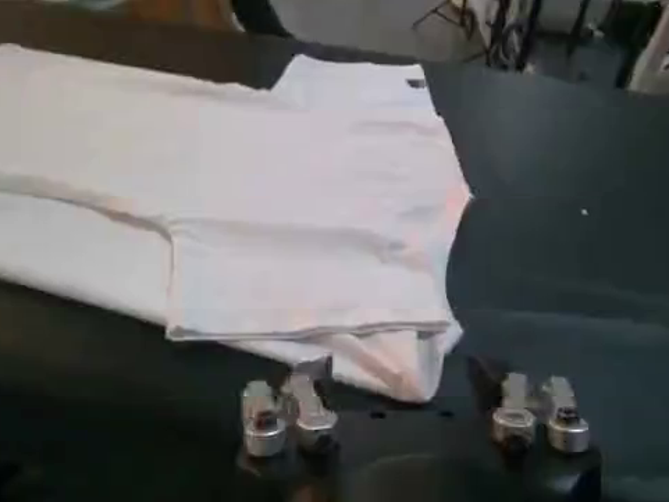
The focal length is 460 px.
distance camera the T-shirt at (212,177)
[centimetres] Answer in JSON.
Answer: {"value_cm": 42.7}
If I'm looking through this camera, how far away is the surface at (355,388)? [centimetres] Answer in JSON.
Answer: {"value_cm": 27.6}
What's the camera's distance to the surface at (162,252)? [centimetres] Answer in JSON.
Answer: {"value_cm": 35.2}
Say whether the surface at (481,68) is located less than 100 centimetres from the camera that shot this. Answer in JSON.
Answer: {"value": true}
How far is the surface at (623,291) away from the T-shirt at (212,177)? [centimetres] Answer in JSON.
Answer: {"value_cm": 36.3}
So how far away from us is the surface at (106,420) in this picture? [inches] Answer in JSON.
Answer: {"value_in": 10.5}
